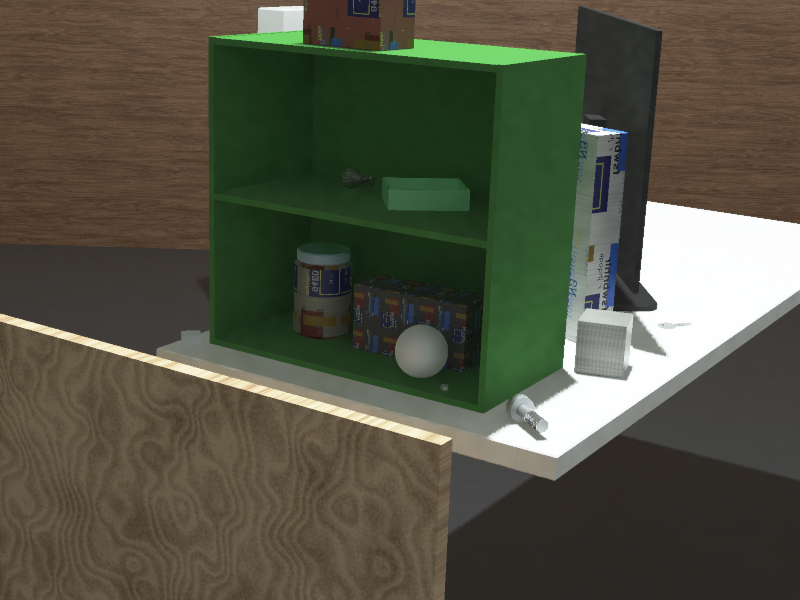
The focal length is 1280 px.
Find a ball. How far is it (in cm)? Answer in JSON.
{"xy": [421, 351], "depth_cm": 156.5}
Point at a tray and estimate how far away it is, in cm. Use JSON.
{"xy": [425, 197], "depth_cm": 160.8}
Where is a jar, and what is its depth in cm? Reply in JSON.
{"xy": [322, 291], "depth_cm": 171.2}
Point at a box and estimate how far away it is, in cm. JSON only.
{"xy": [413, 307], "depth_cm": 164.2}
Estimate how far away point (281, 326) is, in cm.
178.9
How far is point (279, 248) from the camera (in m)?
1.811
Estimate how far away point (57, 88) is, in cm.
485.8
